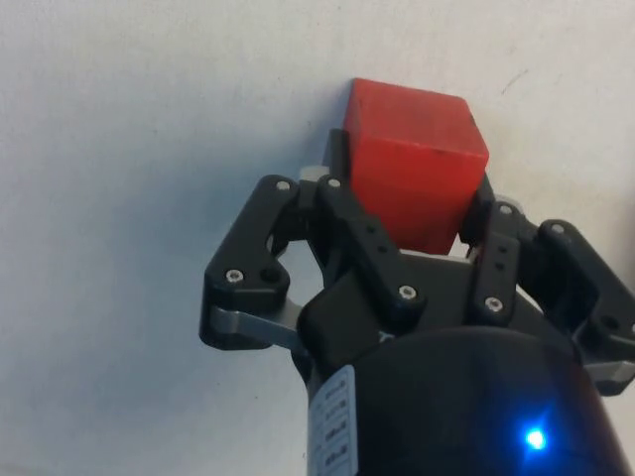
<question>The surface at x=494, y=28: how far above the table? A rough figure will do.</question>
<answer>0.00 m</answer>
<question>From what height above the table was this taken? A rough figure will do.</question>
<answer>0.24 m</answer>
